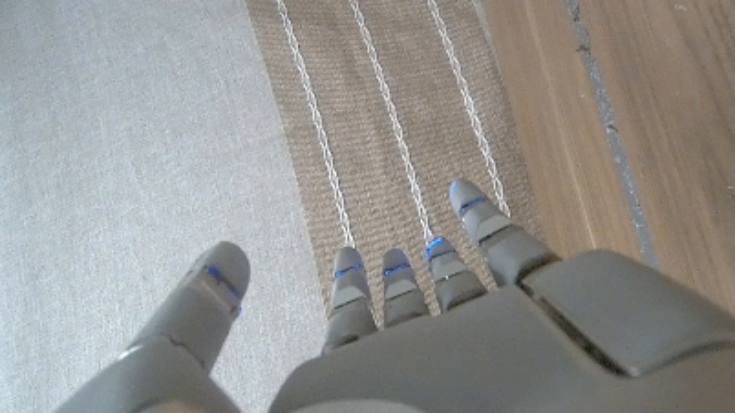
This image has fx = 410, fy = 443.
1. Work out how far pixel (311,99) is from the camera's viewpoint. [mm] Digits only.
611
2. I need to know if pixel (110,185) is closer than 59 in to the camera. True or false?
true
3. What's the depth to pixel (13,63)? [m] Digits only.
0.735
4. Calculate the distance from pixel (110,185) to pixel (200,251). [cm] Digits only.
18.5
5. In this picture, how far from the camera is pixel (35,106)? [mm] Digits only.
710
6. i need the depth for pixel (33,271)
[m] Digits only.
0.649
